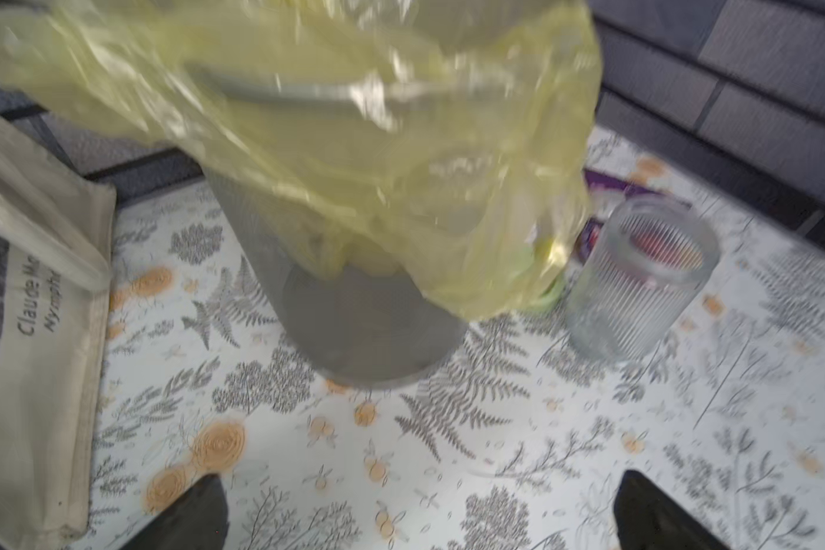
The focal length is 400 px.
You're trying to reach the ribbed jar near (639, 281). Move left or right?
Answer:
Should be right.
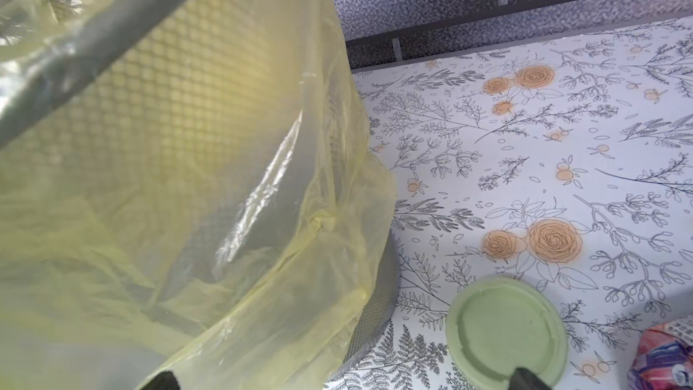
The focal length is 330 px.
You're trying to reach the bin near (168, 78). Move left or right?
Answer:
Should be left.
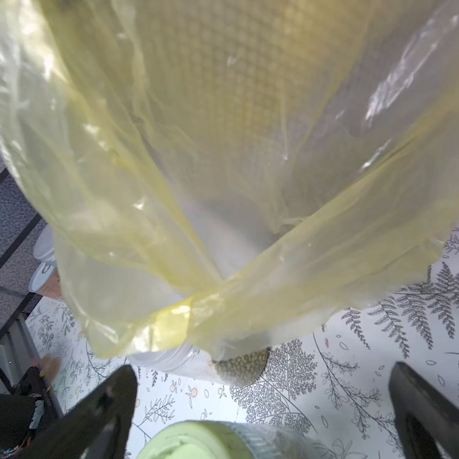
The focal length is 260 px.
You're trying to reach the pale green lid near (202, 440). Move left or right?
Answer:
Should be left.
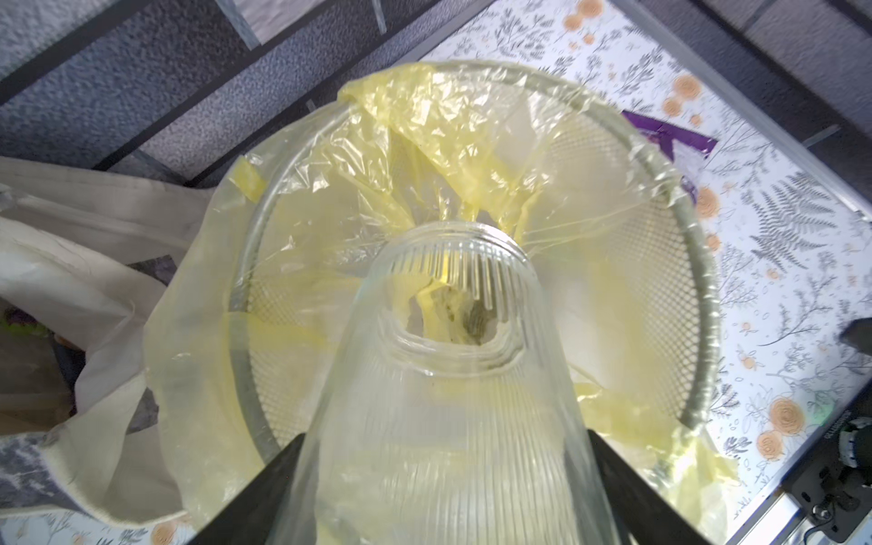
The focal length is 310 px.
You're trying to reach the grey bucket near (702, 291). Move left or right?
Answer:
Should be right.
